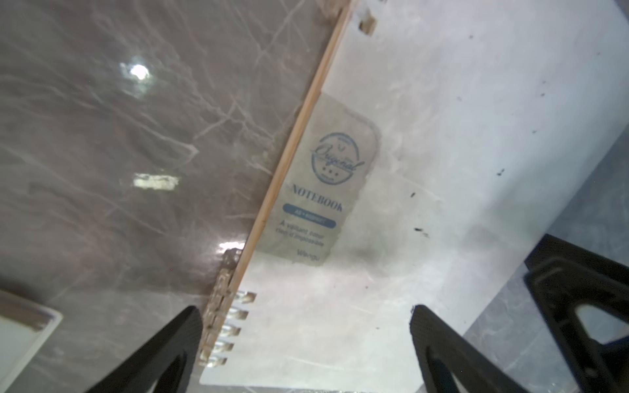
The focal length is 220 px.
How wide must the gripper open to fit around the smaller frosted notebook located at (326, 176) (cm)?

~3.4 centimetres

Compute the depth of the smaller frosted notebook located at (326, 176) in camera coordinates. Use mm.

~97 millimetres

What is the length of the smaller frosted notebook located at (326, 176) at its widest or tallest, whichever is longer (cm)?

~6.9 centimetres

